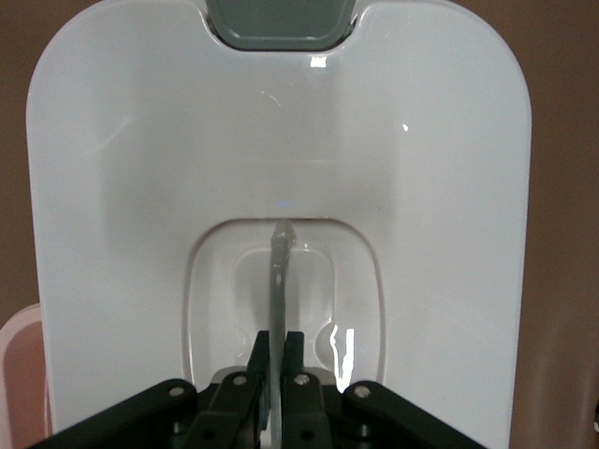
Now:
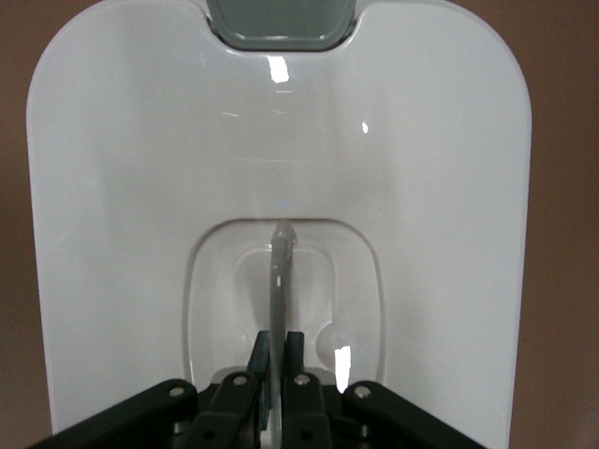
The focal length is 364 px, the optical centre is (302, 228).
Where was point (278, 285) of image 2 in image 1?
moved
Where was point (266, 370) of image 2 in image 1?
on the gripper
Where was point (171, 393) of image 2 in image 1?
on the gripper
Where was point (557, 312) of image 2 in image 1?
[554, 183]
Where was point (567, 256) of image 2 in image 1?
[571, 126]
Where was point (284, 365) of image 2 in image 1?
on the gripper
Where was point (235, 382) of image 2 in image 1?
on the gripper
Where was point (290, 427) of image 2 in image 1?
on the gripper
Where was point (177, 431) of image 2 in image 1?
on the gripper
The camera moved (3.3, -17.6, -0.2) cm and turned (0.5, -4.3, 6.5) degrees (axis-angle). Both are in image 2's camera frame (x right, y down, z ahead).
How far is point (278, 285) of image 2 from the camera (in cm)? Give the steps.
Same point in image 1: it moved, so can't triangulate
Estimated depth ≈ 16.4 cm
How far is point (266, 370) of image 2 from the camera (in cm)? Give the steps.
Same point in image 1: it moves with the camera, so can't triangulate
Estimated depth ≈ 13.3 cm
